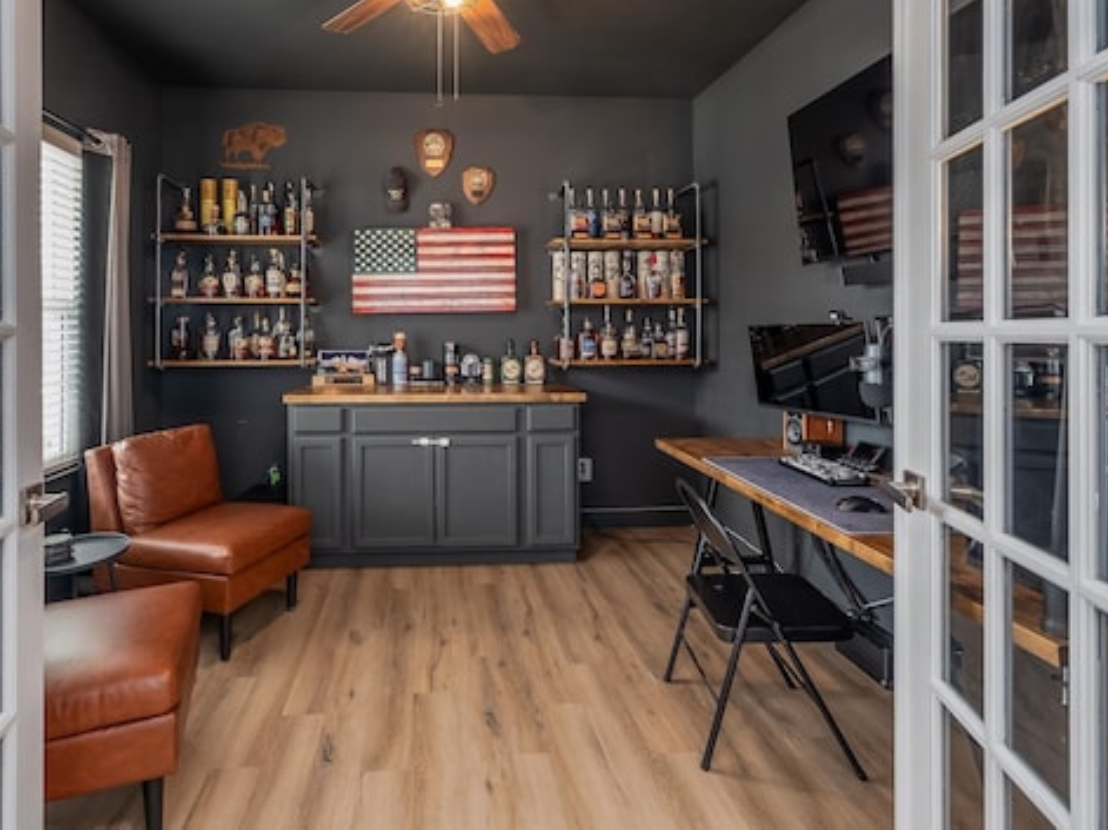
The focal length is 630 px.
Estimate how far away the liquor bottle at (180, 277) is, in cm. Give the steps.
Edges: (180, 250), (179, 298)
Real span ≈ 28.2 cm
Apparent span = √((180 - 179)² + (298 - 250)²) = 48 px
Distance from the camera = focal length · real span / apparent span = 630 · 28.2 / 48 = 370.1 cm
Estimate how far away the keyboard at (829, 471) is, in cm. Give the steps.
Edges: (785, 454), (865, 485)
Real span ≈ 30.0 cm
Apparent span = √((865 - 785)² + (485 - 454)²) = 86 px
Distance from the camera = focal length · real span / apparent span = 630 · 30.0 / 86 = 219.8 cm
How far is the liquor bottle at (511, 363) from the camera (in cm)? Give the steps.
Edges: (511, 339), (511, 386)
Real span ≈ 28.9 cm
Apparent span = 386 - 339 = 47 px
Distance from the camera = focal length · real span / apparent span = 630 · 28.9 / 47 = 387.4 cm
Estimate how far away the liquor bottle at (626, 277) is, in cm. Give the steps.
Edges: (627, 250), (627, 299)
Real span ≈ 30.3 cm
Apparent span = 299 - 250 = 49 px
Distance from the camera = focal length · real span / apparent span = 630 · 30.3 / 49 = 389.6 cm
